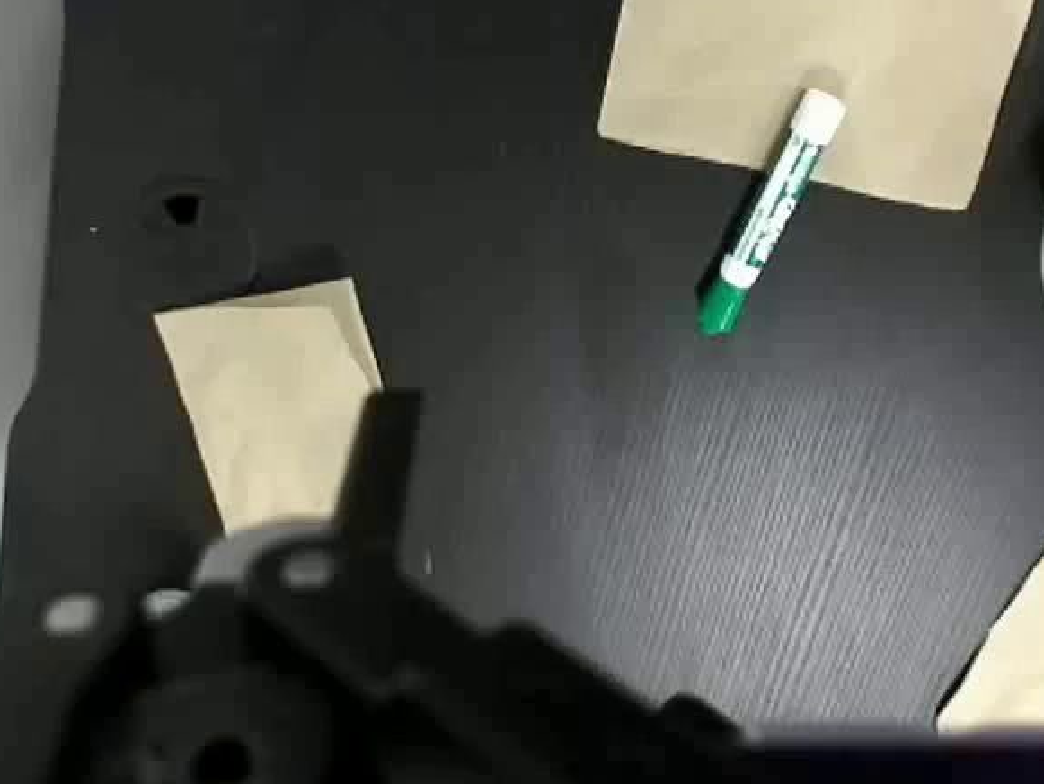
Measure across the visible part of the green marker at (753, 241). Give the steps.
True size ≈ 12.2 cm
Endpoints: (707, 335), (828, 94)
Apparent size = sqrt((828 - 707)^2 + (335 - 94)^2) = 270 px
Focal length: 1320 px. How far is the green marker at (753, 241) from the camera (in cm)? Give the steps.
Depth = focal length * true size / apparent size = 1320 * 12.2 / 270 = 59.6 cm
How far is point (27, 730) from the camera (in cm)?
9.3
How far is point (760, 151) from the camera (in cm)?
57.9
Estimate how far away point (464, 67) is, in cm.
58.8
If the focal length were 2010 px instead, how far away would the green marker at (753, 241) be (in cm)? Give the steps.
Depth = focal length * true size / apparent size = 2010 * 12.2 / 270 = 90.8 cm
